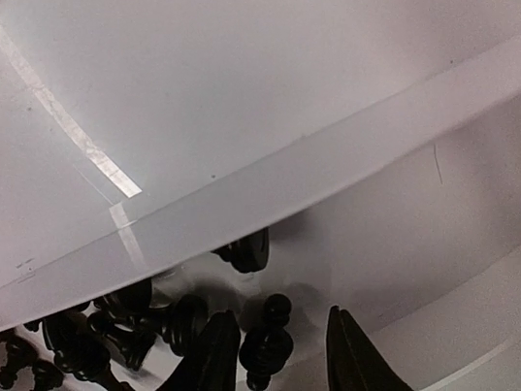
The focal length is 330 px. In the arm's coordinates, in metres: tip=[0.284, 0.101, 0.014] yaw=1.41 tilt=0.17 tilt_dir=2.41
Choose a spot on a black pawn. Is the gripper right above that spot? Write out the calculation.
Black pawn: pixel (267, 347)
Spot straight below the gripper: (279, 321)
Error right in the image ≈ -0.005 m
Error up in the image ≈ -0.006 m
Image right, in the arm's axes = (cos(yaw), sin(yaw)) = (cos(1.41), sin(1.41)) = (0.160, 0.987)
Image up, in the arm's axes = (-sin(yaw), cos(yaw)) = (-0.987, 0.160)
Move = error right × image right + error up × image up = -0.005 × (0.160, 0.987) + (-0.006) × (-0.987, 0.160) = (0.005, -0.006) m
Target = tip + move = (0.284, 0.101) + (0.005, -0.006) = (0.289, 0.095) m
Distance to move = √(0.005² + (-0.006)²) = 0.008 m
Lined up (within 0.02 m)? 0.008 < 0.02, so yes
